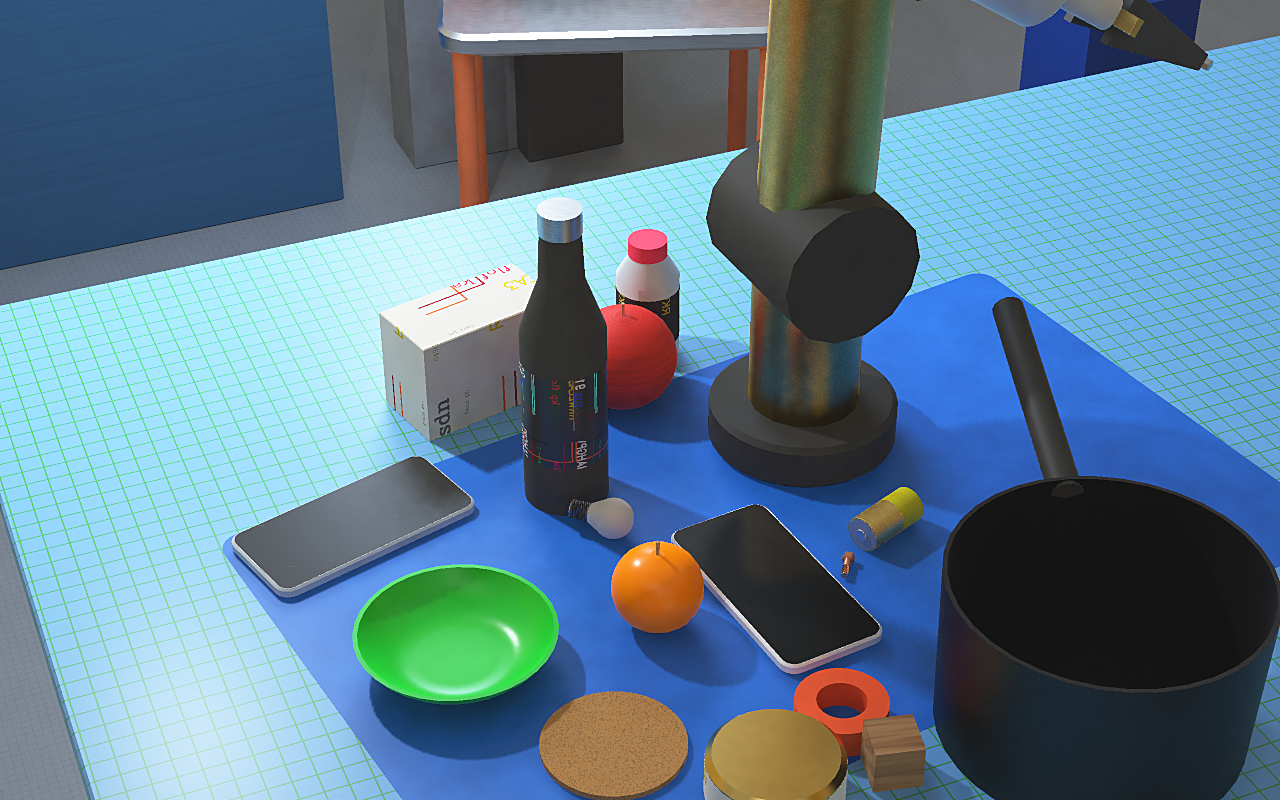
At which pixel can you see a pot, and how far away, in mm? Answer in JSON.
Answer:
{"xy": [1097, 622], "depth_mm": 1453}

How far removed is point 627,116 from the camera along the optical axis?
11.452 ft

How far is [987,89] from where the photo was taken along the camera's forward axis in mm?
3564

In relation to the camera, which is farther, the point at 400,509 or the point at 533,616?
the point at 400,509

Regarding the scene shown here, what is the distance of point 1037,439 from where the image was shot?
1429mm

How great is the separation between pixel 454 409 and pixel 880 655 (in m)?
0.38

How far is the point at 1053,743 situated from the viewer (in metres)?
1.27

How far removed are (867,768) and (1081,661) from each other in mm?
176

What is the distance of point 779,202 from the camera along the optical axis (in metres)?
1.48

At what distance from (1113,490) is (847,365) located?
0.24 m

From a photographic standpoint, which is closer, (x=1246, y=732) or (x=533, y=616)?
(x=1246, y=732)

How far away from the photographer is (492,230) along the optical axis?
186.9 cm

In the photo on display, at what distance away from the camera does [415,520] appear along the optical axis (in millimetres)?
1535

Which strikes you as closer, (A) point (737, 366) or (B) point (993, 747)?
(B) point (993, 747)

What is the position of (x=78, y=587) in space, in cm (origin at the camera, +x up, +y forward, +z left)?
(-12.6, 149.0, 37.8)

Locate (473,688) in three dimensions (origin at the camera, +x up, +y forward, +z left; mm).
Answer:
(-183, 1402, 105)

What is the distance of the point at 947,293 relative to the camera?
70.37 inches

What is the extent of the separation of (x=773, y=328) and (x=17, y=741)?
1.18m
